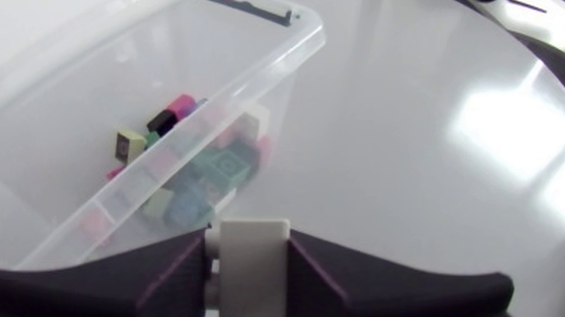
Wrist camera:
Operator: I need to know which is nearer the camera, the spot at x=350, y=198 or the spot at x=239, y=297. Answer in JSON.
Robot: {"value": "spot at x=239, y=297"}
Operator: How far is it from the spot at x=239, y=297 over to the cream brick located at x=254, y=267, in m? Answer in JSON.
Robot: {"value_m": 0.010}
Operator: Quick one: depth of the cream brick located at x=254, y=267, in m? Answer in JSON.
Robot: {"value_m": 0.086}
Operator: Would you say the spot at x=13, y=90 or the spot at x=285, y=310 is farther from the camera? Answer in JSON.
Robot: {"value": "spot at x=13, y=90"}
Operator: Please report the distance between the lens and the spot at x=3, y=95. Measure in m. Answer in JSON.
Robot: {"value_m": 0.180}
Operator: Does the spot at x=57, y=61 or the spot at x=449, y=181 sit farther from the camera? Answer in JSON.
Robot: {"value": "spot at x=449, y=181"}
